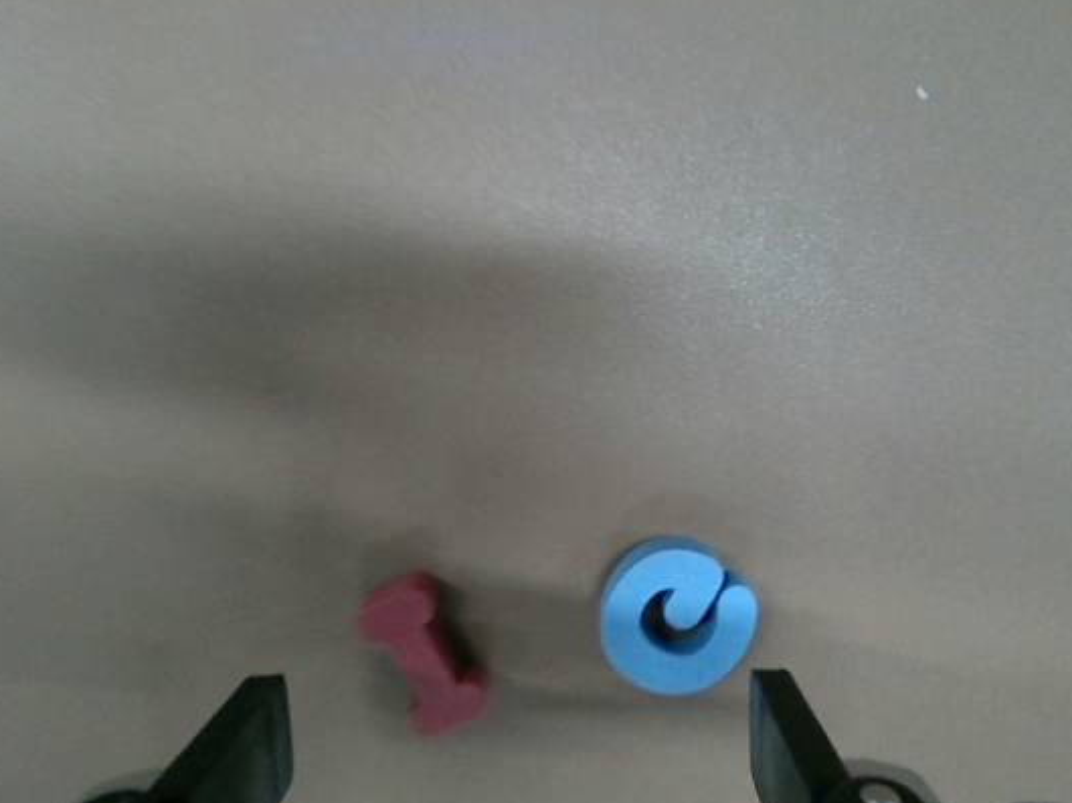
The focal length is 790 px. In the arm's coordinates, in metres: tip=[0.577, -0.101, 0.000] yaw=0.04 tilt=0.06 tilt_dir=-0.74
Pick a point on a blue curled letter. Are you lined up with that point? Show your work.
Blue curled letter: pixel (676, 615)
Spot straight below the gripper: (521, 665)
Offset right in the picture ≈ 0.033 m
Offset up in the picture ≈ 0.015 m
Picture right, in the arm's axes = (cos(yaw), sin(yaw)) = (cos(0.04), sin(0.04)) = (0.999, 0.040)
Picture up, in the arm's axes = (-sin(yaw), cos(yaw)) = (-0.040, 0.999)
Move = offset right * picture right + offset up * picture up = 0.033 * (0.999, 0.040) + 0.015 * (-0.040, 0.999) = (0.032, 0.016) m
New position = tip + move = (0.577, -0.101) + (0.032, 0.016) = (0.609, -0.085) m
Distance to move = sqrt(0.032^2 + 0.016^2) = 0.036 m
Lined up (within 0.02 m)? 0.036 >= 0.02, so no
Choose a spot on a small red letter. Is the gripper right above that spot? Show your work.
Small red letter: pixel (425, 652)
Spot straight below the gripper: (521, 665)
Offset right in the picture ≈ -0.020 m
Offset up in the picture ≈ 0.009 m
Picture right, in the arm's axes = (cos(yaw), sin(yaw)) = (cos(0.04), sin(0.04)) = (0.999, 0.040)
Picture up, in the arm's axes = (-sin(yaw), cos(yaw)) = (-0.040, 0.999)
Move = offset right * picture right + offset up * picture up = -0.020 * (0.999, 0.040) + 0.009 * (-0.040, 0.999) = (-0.020, 0.008) m
New position = tip + move = (0.577, -0.101) + (-0.020, 0.008) = (0.557, -0.093) m
Distance to move = sqrt((-0.020)^2 + 0.008^2) = 0.022 m
Lined up (within 0.02 m)? 0.022 >= 0.02, so no
